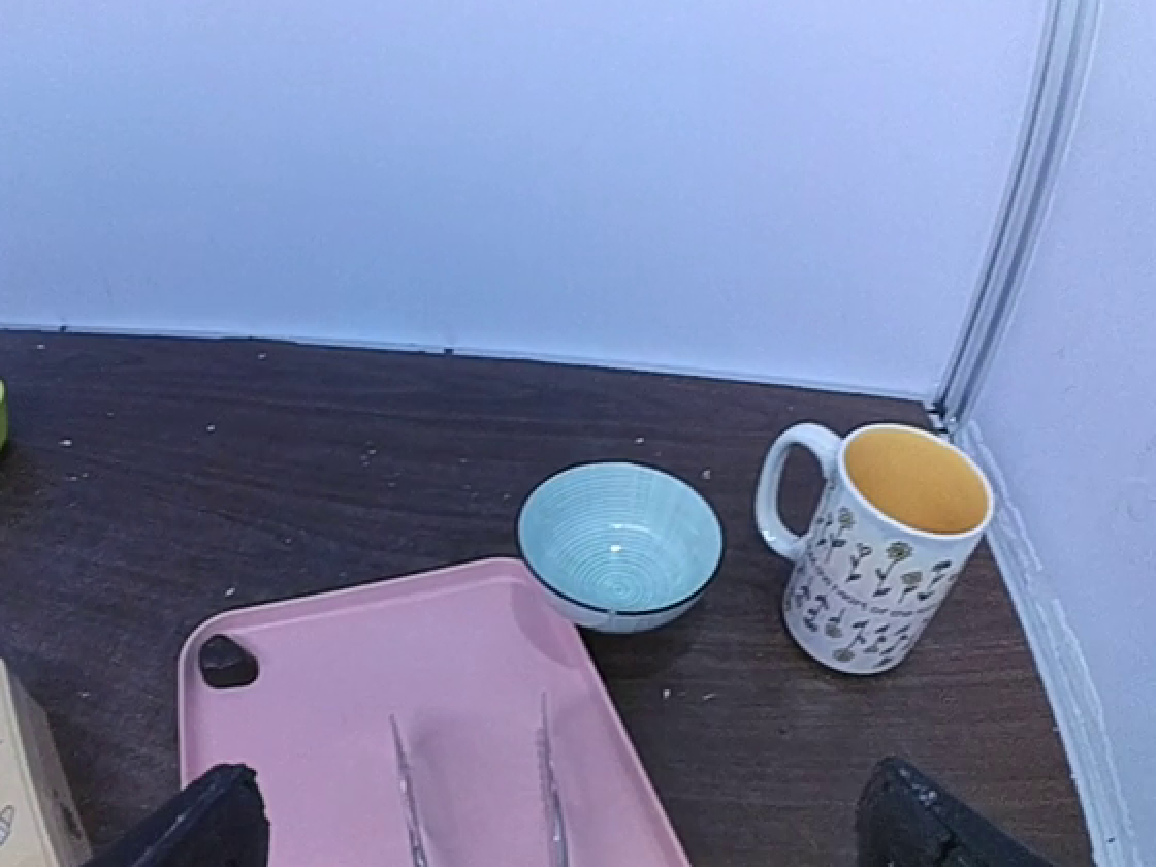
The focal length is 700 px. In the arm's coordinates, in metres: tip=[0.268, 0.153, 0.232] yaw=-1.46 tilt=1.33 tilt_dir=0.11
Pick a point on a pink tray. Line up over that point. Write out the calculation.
Pink tray: pixel (457, 649)
Going straight down, the gripper lands: below the image
Error right in the image: about -0.050 m
Error up in the image: about 0.186 m
Image right, in the arm's axes = (cos(yaw), sin(yaw)) = (cos(-1.46), sin(-1.46)) = (0.111, -0.994)
Image up, in the arm's axes = (-sin(yaw), cos(yaw)) = (0.994, 0.111)
Move = error right * image right + error up * image up = -0.050 * (0.111, -0.994) + 0.186 * (0.994, 0.111) = (0.179, 0.070) m
Target = tip + move = (0.268, 0.153) + (0.179, 0.070) = (0.447, 0.223) m
Distance to move = sqrt(0.179^2 + 0.070^2) = 0.192 m
Lined up already (within 0.02 m)? 0.192 >= 0.02, so no
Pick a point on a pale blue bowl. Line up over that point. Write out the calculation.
Pale blue bowl: pixel (622, 539)
Going straight down, the gripper lands: below the image
Error right in the image: about 0.045 m
Error up in the image: about 0.256 m
Image right, in the arm's axes = (cos(yaw), sin(yaw)) = (cos(-1.46), sin(-1.46)) = (0.111, -0.994)
Image up, in the arm's axes = (-sin(yaw), cos(yaw)) = (0.994, 0.111)
Move = error right * image right + error up * image up = 0.045 * (0.111, -0.994) + 0.256 * (0.994, 0.111) = (0.259, -0.016) m
Target = tip + move = (0.268, 0.153) + (0.259, -0.016) = (0.527, 0.137) m
Distance to move = sqrt(0.259^2 + (-0.016)^2) = 0.259 m
Lined up already (within 0.02 m)? 0.259 >= 0.02, so no
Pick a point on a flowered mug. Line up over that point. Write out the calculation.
Flowered mug: pixel (874, 515)
Going straight down, the gripper lands: below the image
Error right in the image: about 0.150 m
Error up in the image: about 0.176 m
Image right, in the arm's axes = (cos(yaw), sin(yaw)) = (cos(-1.46), sin(-1.46)) = (0.111, -0.994)
Image up, in the arm's axes = (-sin(yaw), cos(yaw)) = (0.994, 0.111)
Move = error right * image right + error up * image up = 0.150 * (0.111, -0.994) + 0.176 * (0.994, 0.111) = (0.192, -0.130) m
Target = tip + move = (0.268, 0.153) + (0.192, -0.130) = (0.460, 0.023) m
Distance to move = sqrt(0.192^2 + (-0.130)^2) = 0.232 m
Lined up already (within 0.02 m)? 0.232 >= 0.02, so no
